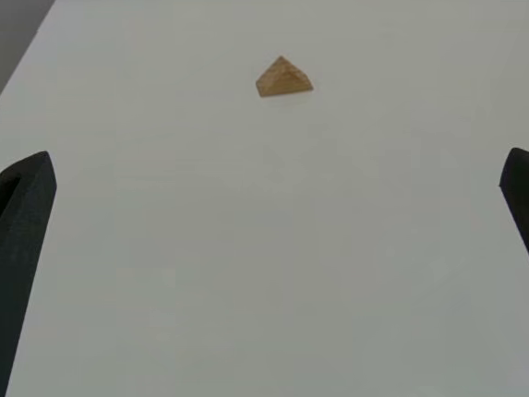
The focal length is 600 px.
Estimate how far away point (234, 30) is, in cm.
61.9
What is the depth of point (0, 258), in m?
0.092
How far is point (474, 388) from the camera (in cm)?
31.0
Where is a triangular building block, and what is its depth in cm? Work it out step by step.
Pixel: (284, 78)
Edges: (258, 79), (302, 72)
Size in pixels = sqrt((302 - 258)^2 + (79 - 72)^2) = 45 px
Actual size ≈ 4.0 cm
Distance = focal length * actual size / size in pixels = 600 * 4.0 / 45 = 53.3 cm
